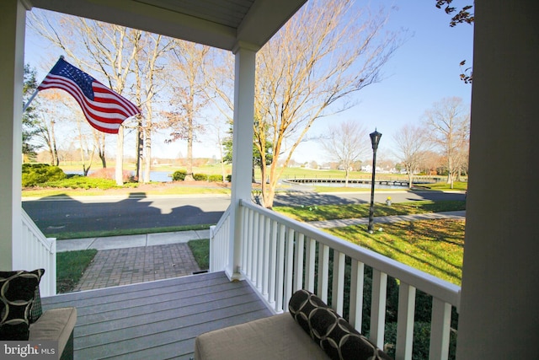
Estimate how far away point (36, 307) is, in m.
1.164
